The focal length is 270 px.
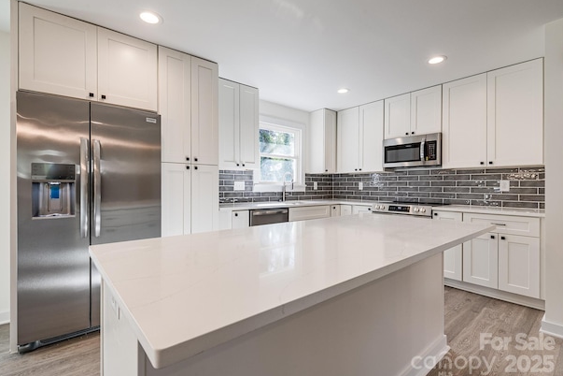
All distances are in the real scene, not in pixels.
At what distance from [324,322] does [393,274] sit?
55cm

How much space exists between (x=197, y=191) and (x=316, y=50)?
176 centimetres

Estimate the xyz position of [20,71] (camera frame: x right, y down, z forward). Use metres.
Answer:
(-1.79, -0.79, 1.80)

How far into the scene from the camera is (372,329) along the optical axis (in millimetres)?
1275

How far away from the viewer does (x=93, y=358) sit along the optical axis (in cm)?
179

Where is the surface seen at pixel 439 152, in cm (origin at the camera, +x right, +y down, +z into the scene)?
(196, -44, 336)

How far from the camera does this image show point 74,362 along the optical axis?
1751mm

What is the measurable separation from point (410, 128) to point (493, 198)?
1281mm

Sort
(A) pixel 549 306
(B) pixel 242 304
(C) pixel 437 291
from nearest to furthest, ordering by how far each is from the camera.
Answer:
(B) pixel 242 304 < (C) pixel 437 291 < (A) pixel 549 306

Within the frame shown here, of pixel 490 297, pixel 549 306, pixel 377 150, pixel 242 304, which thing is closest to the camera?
pixel 242 304

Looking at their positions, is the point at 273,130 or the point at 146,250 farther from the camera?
the point at 273,130

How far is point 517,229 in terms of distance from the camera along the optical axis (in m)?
2.62

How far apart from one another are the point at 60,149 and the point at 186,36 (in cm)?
132

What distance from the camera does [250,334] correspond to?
32.7 inches

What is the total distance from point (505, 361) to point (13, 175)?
3.56 m

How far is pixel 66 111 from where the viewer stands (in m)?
1.91

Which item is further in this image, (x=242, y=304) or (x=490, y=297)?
(x=490, y=297)

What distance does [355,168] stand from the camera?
170 inches

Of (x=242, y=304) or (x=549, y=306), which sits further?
(x=549, y=306)

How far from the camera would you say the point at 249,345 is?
32.5 inches

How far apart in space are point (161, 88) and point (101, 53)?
1.59 ft

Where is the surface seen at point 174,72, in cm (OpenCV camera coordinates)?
(-101, -108, 249)

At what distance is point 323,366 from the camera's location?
1053mm
